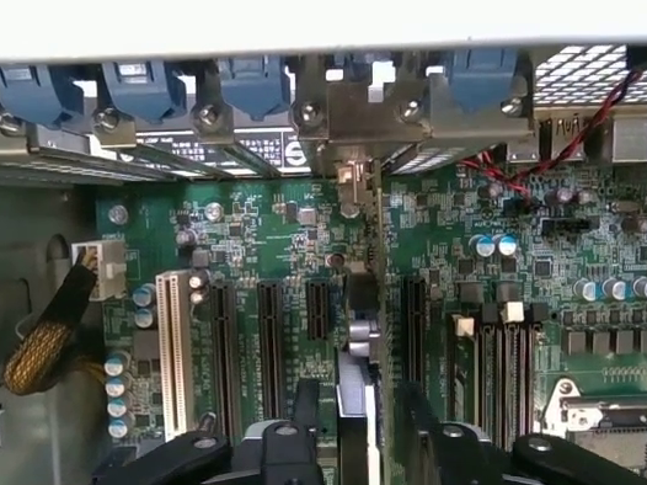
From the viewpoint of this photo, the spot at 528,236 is 21 cm away.
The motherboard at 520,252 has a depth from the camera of 21 cm.
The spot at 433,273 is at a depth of 21 cm.
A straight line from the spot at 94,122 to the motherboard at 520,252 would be 17 cm long.
